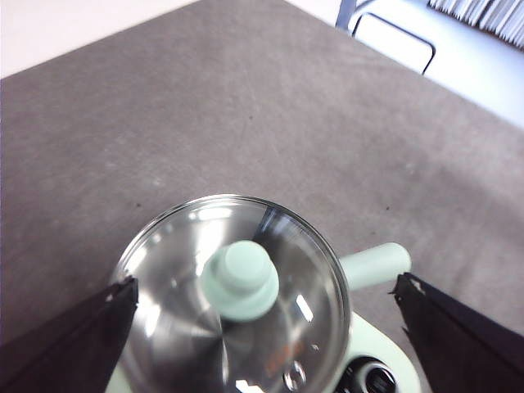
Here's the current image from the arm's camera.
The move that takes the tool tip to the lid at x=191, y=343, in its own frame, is 0.05 m to the left, 0.09 m down and 0.08 m forward.
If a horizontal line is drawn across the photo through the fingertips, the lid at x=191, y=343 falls below it.
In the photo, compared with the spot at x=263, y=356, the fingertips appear higher.
